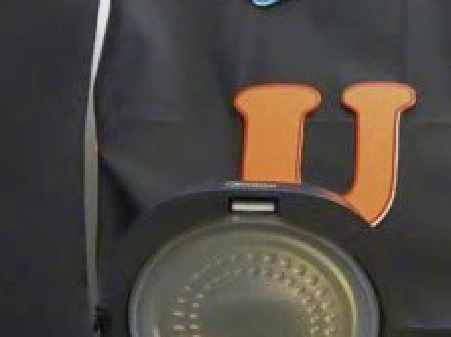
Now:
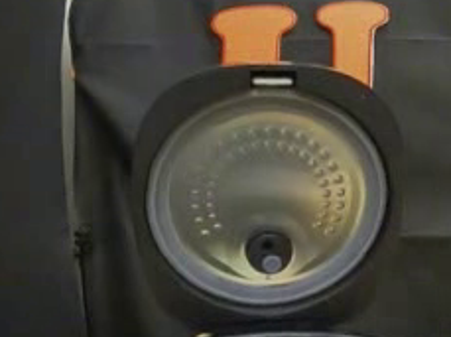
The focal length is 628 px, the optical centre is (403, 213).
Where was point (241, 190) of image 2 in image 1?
[225, 312]
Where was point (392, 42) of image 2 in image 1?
[419, 125]
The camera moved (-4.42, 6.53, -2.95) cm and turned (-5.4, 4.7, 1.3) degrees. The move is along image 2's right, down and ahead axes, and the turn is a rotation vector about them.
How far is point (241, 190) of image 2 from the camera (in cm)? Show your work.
Match in image 1: (225, 312)
Lens distortion: too large to triangulate
Depth by eye ~ 49.7 cm
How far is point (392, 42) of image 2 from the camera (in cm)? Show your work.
Match in image 1: (419, 125)
Lens distortion: too large to triangulate
Depth by eye ~ 100.1 cm
